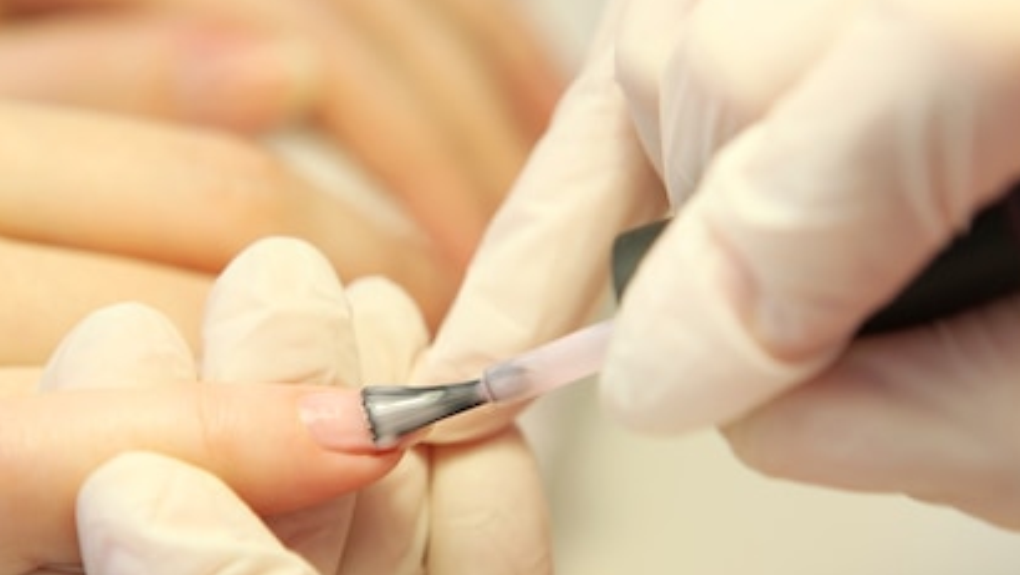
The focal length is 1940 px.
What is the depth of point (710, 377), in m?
0.183
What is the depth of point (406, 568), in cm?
23.1
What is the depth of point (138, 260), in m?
0.277
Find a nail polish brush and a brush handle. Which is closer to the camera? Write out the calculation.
Nail polish brush: at (486, 387), depth ≈ 21.5 cm
Brush handle: at (949, 275), depth ≈ 18.9 cm
Comparison: 18.9 < 21.5
Closer to the camera: brush handle
